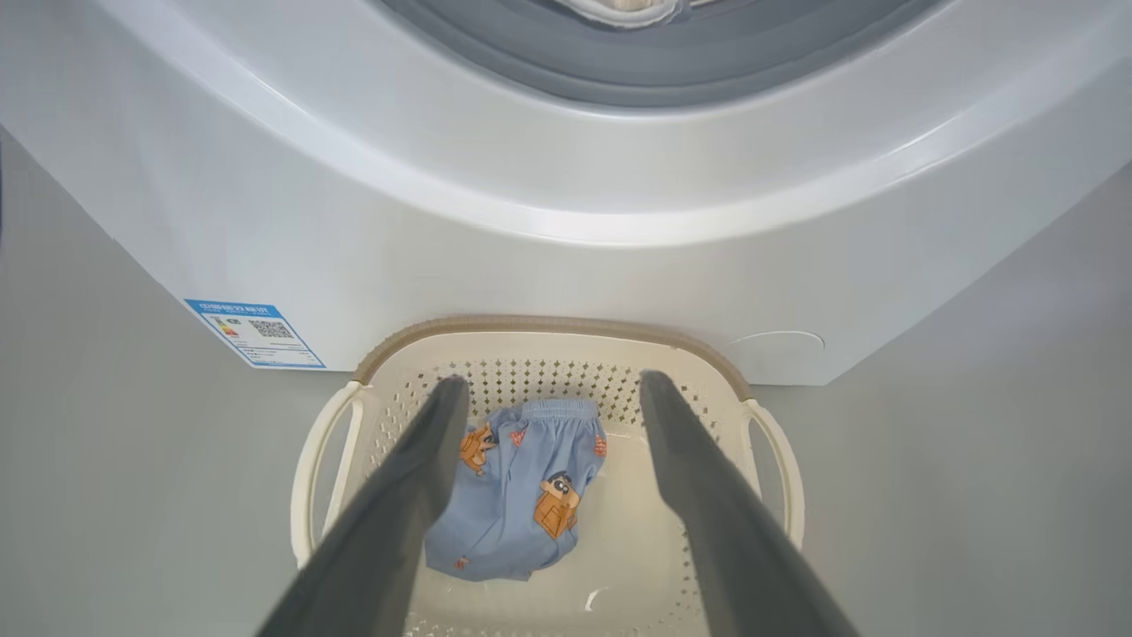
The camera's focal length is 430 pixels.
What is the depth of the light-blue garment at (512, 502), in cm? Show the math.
Actual size ≈ 12.8 cm
Opposite edges: (488, 578), (546, 400)
Size in the image = √((546 - 488)² + (578 - 400)²) = 187 px
Depth = focal length × actual size / size in the image = 430 × 12.8 / 187 = 29.4 cm
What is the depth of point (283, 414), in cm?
37.6
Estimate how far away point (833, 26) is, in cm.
16.8
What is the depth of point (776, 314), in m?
0.32
